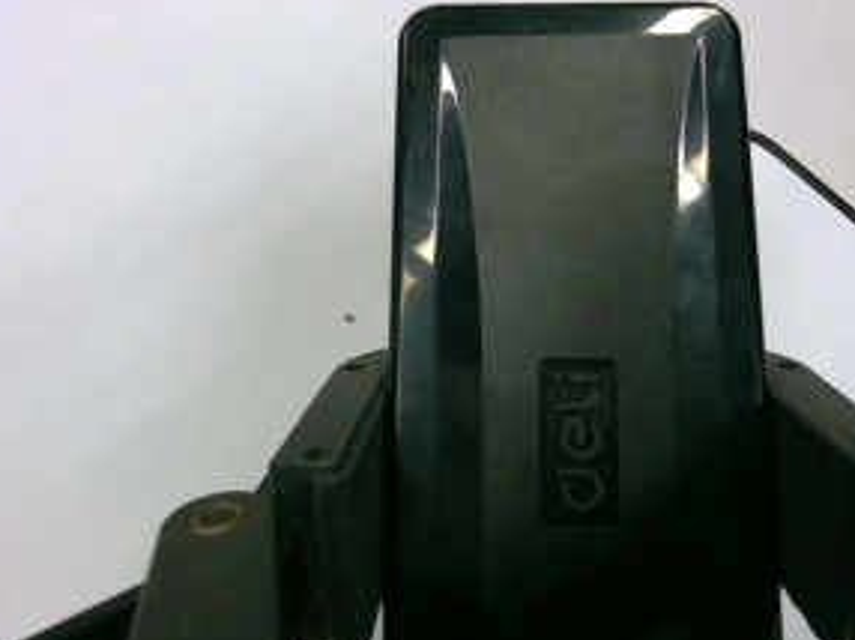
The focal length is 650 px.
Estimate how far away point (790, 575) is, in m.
0.07
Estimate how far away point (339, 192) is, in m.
0.18
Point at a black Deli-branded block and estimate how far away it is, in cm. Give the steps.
Location: (578, 581)
Opposite edges: (393, 357), (760, 357)
Size in pixels = 760 - 393 = 367 px
True size ≈ 4.4 cm
Depth = focal length · true size / size in pixels = 650 · 4.4 / 367 = 7.8 cm
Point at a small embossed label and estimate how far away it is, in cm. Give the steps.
Location: (575, 381)
Opposite edges: (578, 360), (578, 524)
Size in pixels = 524 - 360 = 164 px
True size ≈ 1.9 cm
Depth = focal length · true size / size in pixels = 650 · 1.9 / 164 = 7.5 cm
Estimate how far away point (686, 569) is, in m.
0.07
